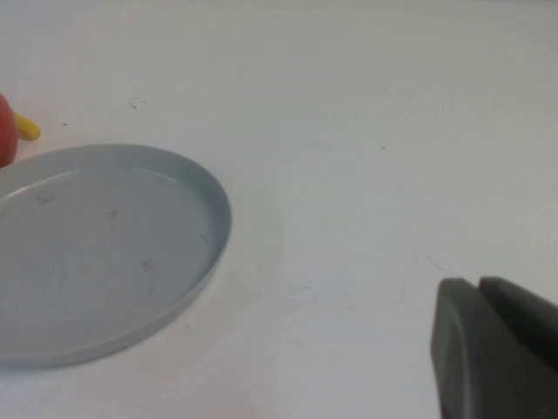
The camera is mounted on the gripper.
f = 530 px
Comparing the point at (370, 201) and the point at (115, 84), the more distant object is the point at (115, 84).
The z-distance from the camera to the point at (379, 202) is 379 mm.
From where the picture was taken, the point at (398, 192) is about 388 mm away.
The estimated depth of the point at (500, 144) from the camera is 439 mm.
The point at (378, 237) lies at roughly 350 mm from the camera.
The distance between the lens and the point at (45, 257) is 331 mm.
The segment joining the point at (398, 192) and the point at (370, 201) has a length of 25 mm.
